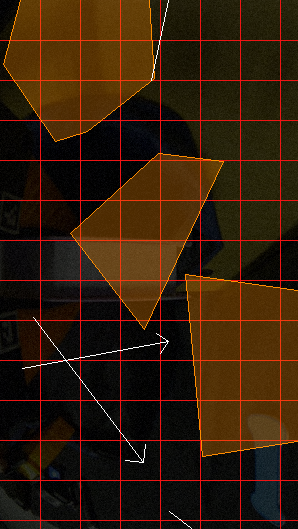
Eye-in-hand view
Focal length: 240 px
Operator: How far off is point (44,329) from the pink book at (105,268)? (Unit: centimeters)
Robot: 4.6
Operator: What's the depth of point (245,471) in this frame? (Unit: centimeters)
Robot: 35.4
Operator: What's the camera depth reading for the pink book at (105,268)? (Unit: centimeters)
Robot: 12.0
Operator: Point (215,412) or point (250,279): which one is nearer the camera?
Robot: point (250,279)
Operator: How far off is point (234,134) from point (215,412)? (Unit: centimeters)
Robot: 67.5
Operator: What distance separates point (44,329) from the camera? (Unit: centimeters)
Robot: 9.9
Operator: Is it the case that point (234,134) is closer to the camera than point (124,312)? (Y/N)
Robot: Y
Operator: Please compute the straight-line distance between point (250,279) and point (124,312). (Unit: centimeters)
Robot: 32.5
